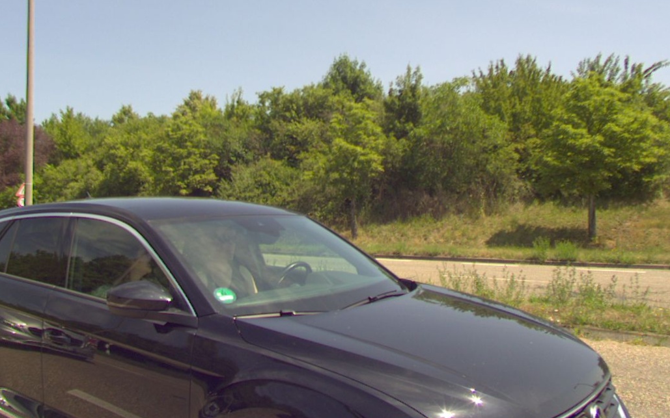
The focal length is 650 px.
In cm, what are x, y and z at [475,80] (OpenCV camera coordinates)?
(699, -630, 3368)

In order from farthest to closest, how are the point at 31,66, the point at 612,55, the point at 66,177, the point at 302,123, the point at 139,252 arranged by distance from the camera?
1. the point at 66,177
2. the point at 612,55
3. the point at 302,123
4. the point at 31,66
5. the point at 139,252

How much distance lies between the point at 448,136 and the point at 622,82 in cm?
1258

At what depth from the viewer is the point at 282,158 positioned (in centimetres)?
3461

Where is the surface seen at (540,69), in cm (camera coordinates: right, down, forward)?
(988, -662, 3297)

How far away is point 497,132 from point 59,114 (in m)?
32.3

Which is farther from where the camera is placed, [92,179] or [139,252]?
[92,179]

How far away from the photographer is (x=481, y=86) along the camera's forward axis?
3379cm

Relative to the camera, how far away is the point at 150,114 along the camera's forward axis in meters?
47.9

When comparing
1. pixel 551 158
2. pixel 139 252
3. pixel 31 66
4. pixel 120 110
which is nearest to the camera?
pixel 139 252

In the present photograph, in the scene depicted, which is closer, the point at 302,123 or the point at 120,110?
the point at 302,123

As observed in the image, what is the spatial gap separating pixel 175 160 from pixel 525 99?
17.6 meters

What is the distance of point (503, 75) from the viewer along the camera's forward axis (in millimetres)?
34418

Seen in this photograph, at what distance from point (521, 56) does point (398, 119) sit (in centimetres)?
703

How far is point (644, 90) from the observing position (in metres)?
38.2

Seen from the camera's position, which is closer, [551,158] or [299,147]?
[551,158]

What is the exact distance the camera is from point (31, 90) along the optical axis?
15966mm

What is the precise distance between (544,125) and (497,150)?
3026 mm

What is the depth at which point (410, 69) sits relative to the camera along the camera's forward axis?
32.0 metres

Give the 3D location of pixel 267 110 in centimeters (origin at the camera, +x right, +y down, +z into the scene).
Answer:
(-386, -546, 3671)

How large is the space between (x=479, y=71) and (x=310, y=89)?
9322mm

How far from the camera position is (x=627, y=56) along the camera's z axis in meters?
37.1

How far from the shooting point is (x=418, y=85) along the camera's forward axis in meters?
31.7
